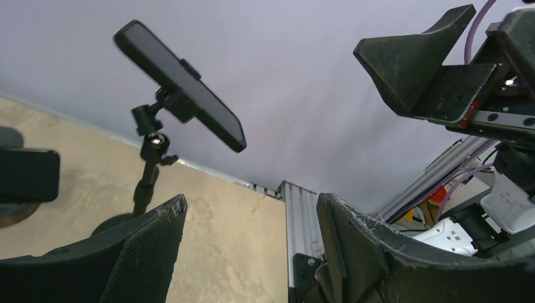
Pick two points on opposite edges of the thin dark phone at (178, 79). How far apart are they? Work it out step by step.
Physical size ≈ 14.5 cm
Endpoints: (121, 28), (245, 139)
Size in the image = sqrt((245 - 121)^2 + (139 - 28)^2) = 166 px
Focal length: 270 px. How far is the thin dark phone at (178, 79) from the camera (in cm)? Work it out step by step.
Depth = focal length * physical size / size in the image = 270 * 14.5 / 166 = 23.6 cm
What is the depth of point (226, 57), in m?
0.49
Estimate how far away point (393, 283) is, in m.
0.07
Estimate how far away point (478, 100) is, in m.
0.19
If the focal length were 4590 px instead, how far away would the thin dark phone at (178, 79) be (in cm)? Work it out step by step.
Depth = focal length * physical size / size in the image = 4590 * 14.5 / 166 = 400.9 cm
